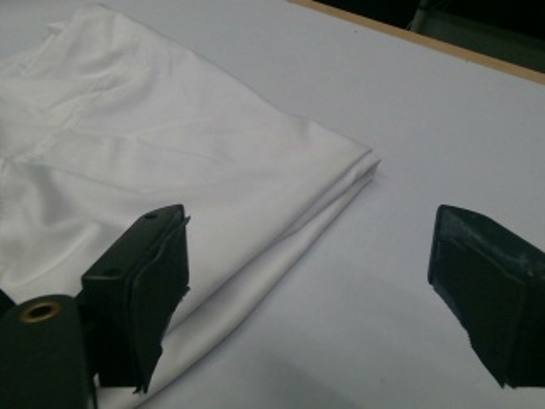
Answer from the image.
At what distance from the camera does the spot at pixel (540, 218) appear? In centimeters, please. 20.7 cm
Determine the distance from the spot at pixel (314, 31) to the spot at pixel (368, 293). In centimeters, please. 29.1 cm
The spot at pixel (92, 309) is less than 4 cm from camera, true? No
